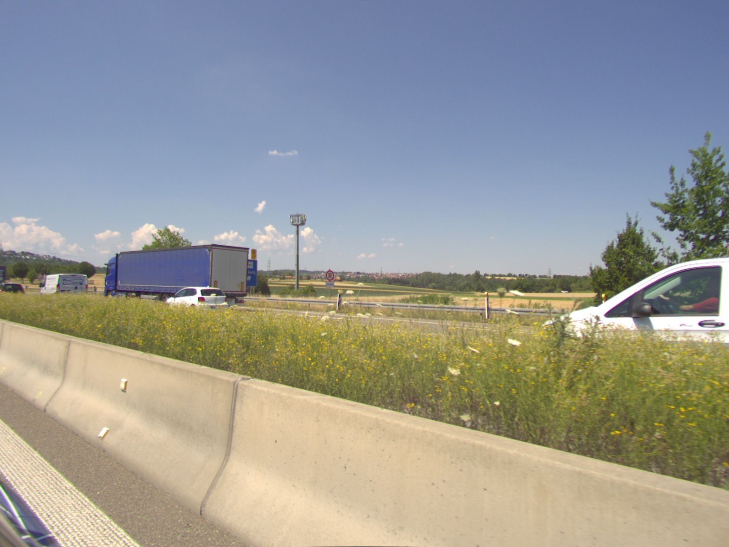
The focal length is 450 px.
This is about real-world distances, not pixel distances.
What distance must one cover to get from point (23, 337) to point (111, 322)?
128cm

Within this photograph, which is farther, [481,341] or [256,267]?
[256,267]

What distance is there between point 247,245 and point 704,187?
22.7m

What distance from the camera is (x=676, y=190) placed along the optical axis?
20007mm

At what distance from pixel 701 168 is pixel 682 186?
1152mm

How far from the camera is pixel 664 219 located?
21.4 meters

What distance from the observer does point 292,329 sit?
16.7m

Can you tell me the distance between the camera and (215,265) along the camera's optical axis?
26.1 m

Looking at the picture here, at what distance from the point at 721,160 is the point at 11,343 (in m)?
24.9

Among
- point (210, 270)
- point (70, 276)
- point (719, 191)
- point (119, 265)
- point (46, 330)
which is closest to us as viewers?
point (46, 330)

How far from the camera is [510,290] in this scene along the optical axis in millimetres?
2309

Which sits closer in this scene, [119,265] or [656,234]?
[656,234]

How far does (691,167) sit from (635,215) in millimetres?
3428

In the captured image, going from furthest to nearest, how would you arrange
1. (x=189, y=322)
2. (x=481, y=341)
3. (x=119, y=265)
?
(x=119, y=265), (x=481, y=341), (x=189, y=322)

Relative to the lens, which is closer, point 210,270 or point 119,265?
point 210,270

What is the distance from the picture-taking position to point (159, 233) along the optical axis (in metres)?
54.7

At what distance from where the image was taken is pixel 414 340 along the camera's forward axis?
43.8 ft

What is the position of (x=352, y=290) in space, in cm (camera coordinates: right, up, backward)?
(-11, -15, -428)

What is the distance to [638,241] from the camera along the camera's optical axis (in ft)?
70.1

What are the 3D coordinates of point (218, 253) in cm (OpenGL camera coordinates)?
(-835, 108, -2594)

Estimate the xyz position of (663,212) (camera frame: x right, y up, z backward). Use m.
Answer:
(13.92, 2.77, -21.15)

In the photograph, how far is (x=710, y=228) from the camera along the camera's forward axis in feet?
62.3

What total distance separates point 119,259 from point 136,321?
33.2 m
